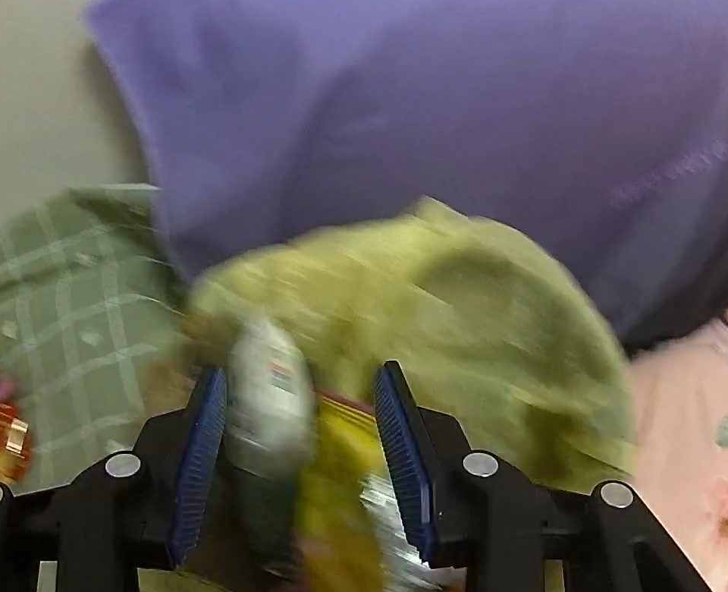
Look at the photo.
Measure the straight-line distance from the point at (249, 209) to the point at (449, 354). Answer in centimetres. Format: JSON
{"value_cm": 17.3}
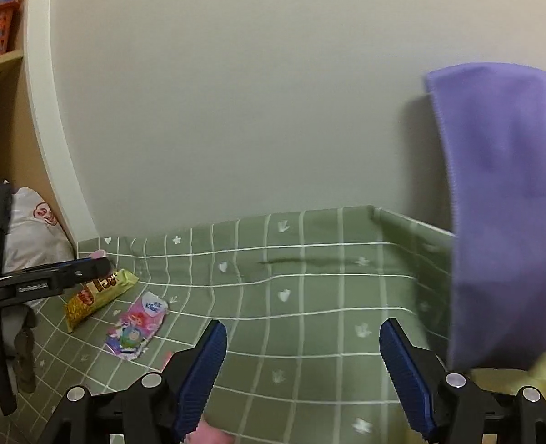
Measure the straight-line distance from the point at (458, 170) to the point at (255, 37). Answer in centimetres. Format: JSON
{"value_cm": 26.4}
